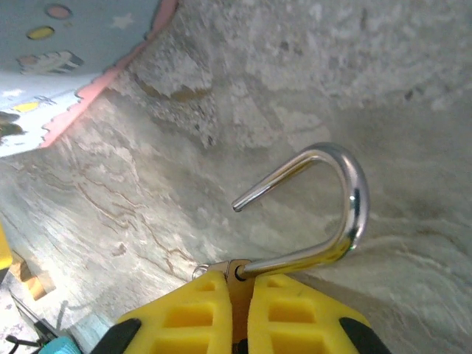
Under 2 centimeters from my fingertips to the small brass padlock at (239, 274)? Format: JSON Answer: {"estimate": true}
